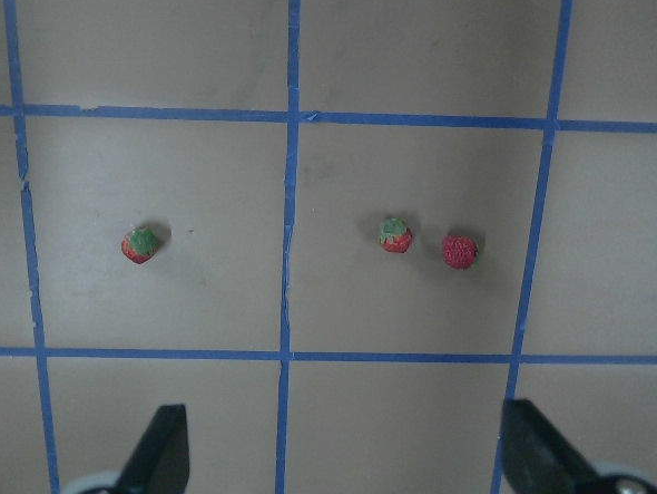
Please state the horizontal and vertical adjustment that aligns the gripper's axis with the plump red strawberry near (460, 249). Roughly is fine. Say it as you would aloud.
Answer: Five inches right and zero inches up
